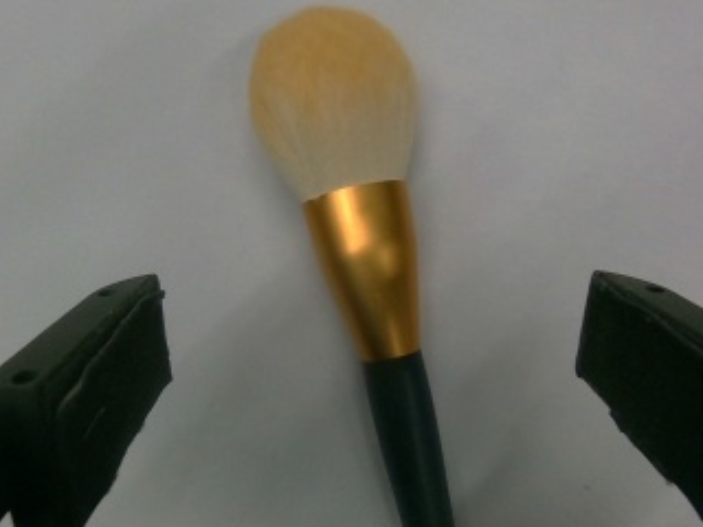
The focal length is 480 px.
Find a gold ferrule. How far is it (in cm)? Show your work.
Location: (359, 218)
Edge pixels: (353, 188), (382, 359)
Apparent size = √((382 - 353)² + (359 - 188)²) = 173 px
Real size ≈ 4.5 cm
Depth = focal length · real size / apparent size = 480 · 4.5 / 173 = 12.5 cm
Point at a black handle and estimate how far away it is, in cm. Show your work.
Location: (398, 380)
Edge pixels: (383, 449), (437, 438)
Apparent size = √((437 - 383)² + (449 - 438)²) = 55 px
Real size ≈ 1.5 cm
Depth = focal length · real size / apparent size = 480 · 1.5 / 55 = 13.1 cm
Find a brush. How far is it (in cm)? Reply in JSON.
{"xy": [332, 77], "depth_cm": 11.8}
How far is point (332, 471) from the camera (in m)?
0.142
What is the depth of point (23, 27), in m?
0.152
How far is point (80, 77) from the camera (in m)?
0.151
